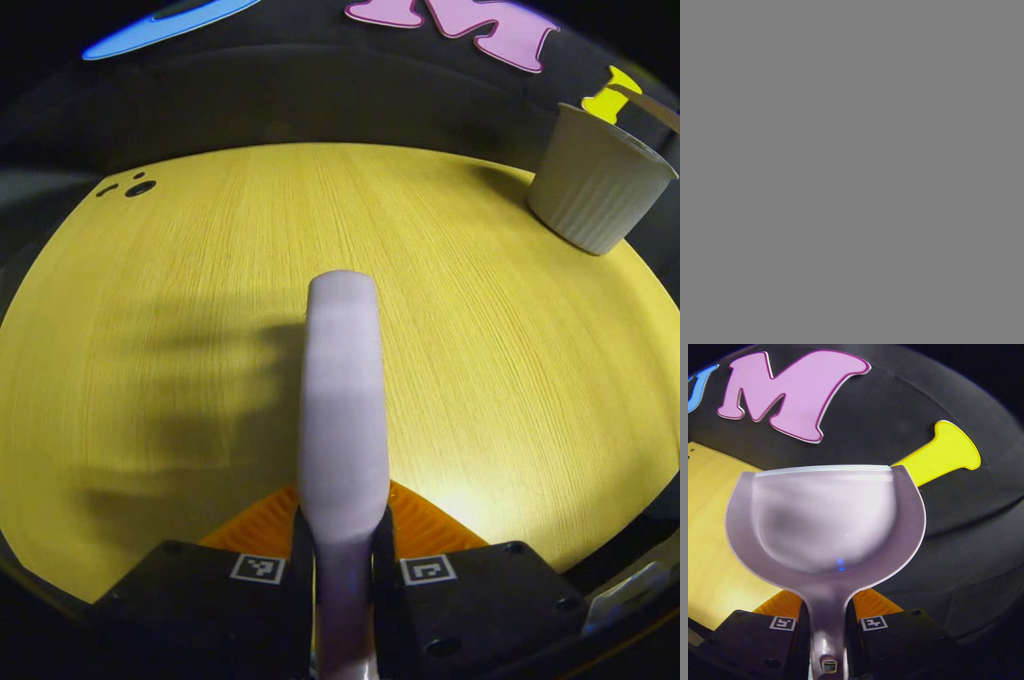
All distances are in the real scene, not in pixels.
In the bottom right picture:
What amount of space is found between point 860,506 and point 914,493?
0.064 m

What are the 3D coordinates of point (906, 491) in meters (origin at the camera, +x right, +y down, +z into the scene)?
(0.060, -0.026, 0.166)

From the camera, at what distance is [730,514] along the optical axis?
10.9 centimetres

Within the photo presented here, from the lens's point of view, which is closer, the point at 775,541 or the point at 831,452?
the point at 775,541

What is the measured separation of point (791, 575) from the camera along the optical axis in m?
0.121

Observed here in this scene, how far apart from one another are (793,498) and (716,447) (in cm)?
62.2

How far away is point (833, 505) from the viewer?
6.56 inches

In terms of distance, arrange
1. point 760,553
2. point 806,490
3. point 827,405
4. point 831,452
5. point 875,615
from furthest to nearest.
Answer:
point 831,452 → point 827,405 → point 806,490 → point 760,553 → point 875,615

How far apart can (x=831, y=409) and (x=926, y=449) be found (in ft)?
0.775

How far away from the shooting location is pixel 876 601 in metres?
0.095

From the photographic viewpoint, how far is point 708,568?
237 mm

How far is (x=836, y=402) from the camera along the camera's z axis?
23.7cm

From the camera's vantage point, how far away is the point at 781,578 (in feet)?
0.352

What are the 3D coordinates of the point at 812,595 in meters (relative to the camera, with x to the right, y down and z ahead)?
(-0.031, 0.075, 0.096)

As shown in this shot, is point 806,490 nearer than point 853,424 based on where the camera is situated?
Yes

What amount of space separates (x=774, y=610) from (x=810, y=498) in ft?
0.439

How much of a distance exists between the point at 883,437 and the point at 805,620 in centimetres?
37.3

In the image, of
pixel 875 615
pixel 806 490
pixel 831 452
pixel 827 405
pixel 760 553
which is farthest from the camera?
pixel 831 452

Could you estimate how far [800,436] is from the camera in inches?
12.75

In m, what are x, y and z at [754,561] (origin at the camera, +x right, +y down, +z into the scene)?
(-0.089, 0.052, 0.104)

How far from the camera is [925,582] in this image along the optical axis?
1.664 feet

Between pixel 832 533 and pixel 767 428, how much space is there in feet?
1.278

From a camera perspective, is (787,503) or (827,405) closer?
(787,503)
